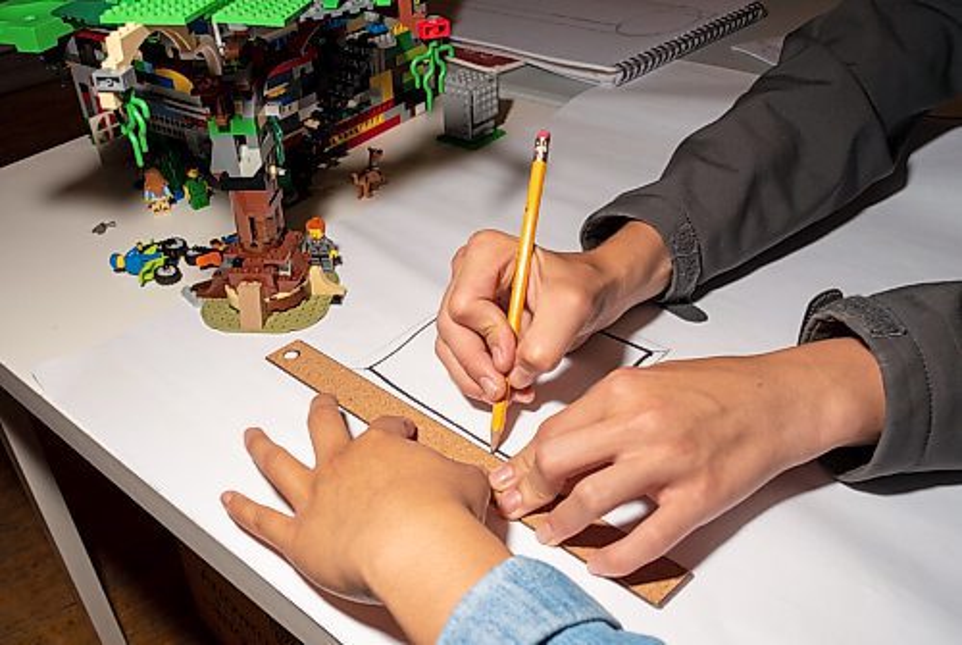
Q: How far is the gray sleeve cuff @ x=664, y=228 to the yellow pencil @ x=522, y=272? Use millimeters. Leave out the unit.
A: 134
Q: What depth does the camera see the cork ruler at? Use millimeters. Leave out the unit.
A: 802
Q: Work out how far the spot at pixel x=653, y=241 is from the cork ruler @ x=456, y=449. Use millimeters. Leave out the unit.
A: 202
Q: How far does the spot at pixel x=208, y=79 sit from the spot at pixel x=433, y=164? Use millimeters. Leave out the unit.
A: 269
